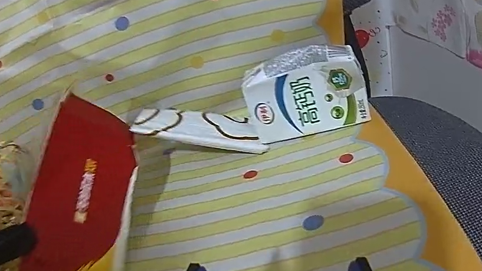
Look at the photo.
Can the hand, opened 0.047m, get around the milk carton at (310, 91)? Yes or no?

no

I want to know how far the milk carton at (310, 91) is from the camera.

Somewhere near 0.312m.

